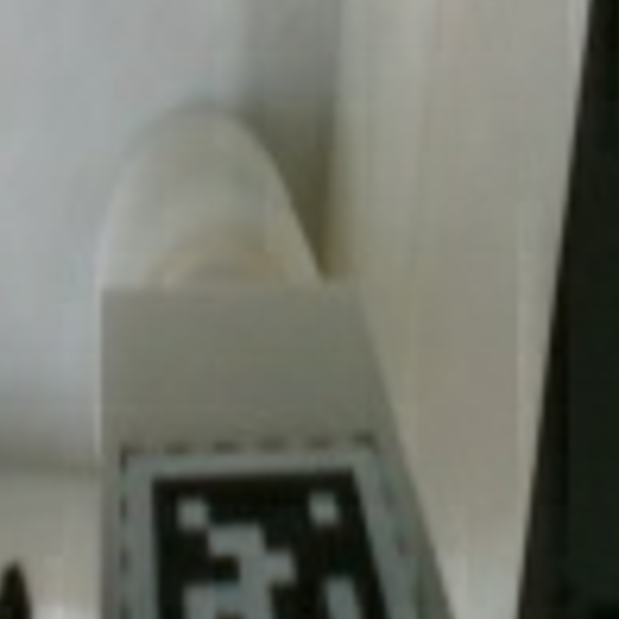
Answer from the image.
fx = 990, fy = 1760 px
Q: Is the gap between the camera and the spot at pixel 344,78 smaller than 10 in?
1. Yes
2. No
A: 1. Yes
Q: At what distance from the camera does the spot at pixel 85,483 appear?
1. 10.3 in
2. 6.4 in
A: 2. 6.4 in
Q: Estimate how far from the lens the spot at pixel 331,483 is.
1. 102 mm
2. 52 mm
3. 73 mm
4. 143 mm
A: 1. 102 mm
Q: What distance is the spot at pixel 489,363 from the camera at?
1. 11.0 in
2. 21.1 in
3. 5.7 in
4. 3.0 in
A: 3. 5.7 in
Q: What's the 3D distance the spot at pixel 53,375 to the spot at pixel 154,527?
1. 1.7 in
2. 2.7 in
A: 2. 2.7 in
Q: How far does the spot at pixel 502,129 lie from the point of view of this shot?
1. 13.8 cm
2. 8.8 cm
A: 1. 13.8 cm
